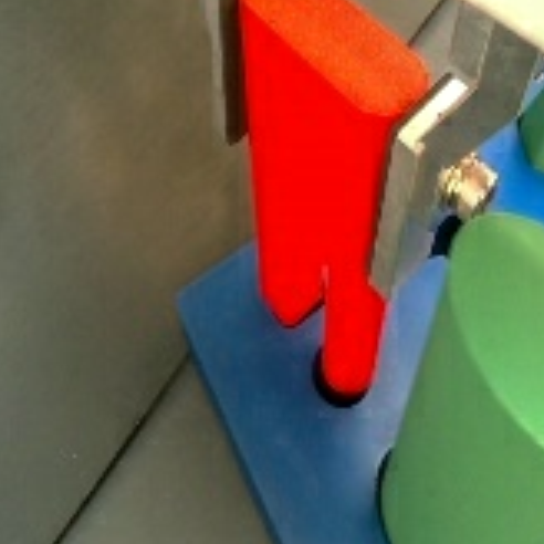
camera to the board at [263, 396] distance pls
[meters] No need to be exact. Answer in a sentence.
The estimated depth of the board at [263, 396] from the camera is 0.19 m.
Estimate the camera's range to point [8, 31]. [meters] No need to be exact. Answer in a sentence.
From the lens, point [8, 31] is about 0.21 m away.
which of point [283, 432] and point [525, 326] does the camera see from farther away
Answer in a sentence.
As for point [283, 432] and point [525, 326], the farther away is point [283, 432].
depth from camera for point [114, 386]
[meters] No need to be exact. Answer in a sentence.
The depth of point [114, 386] is 0.23 m.
How far into the scene is point [495, 253], counting from the camera? [meters] No need to be exact. Answer in a sentence.
The photo places point [495, 253] at a depth of 0.10 m.
Compare the depth of point [147, 184] and point [426, 316]. Which is farther? Answer in a sentence.
In this photo, of point [147, 184] and point [426, 316], the more distant one is point [147, 184].
